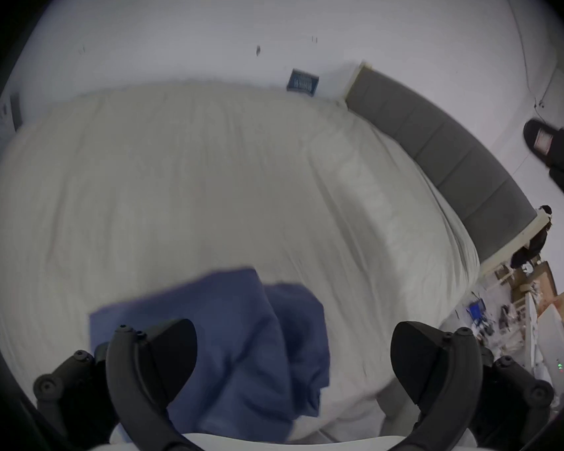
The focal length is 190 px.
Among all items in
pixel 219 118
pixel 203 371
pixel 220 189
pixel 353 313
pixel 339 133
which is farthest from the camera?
pixel 339 133

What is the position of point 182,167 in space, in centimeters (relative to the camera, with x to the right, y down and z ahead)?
(-17.5, -10.1, 29.4)

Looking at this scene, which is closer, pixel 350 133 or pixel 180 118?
pixel 180 118

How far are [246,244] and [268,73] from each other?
3.354 feet

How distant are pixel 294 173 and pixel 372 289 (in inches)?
10.36

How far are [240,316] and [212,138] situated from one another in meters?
0.355

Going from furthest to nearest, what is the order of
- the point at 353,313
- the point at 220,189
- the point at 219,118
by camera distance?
1. the point at 219,118
2. the point at 220,189
3. the point at 353,313

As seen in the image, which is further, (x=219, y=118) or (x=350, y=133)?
(x=350, y=133)

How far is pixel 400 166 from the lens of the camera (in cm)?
57.1

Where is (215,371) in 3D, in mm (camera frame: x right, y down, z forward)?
(-69, 144, 144)

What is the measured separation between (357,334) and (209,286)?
0.672 ft

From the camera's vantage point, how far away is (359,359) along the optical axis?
198 millimetres

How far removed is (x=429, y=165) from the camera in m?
0.560

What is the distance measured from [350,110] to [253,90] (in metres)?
0.554

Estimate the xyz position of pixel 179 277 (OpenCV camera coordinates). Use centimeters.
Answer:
(-12.4, 6.1, 20.1)

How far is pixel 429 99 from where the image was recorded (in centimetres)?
108.0

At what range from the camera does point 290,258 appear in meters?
0.263

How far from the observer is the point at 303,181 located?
0.366 m

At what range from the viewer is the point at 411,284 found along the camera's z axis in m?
0.299

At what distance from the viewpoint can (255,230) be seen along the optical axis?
271 millimetres

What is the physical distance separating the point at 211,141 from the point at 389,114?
2.655ft

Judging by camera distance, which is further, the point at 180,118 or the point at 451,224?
the point at 451,224

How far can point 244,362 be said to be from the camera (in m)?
0.154
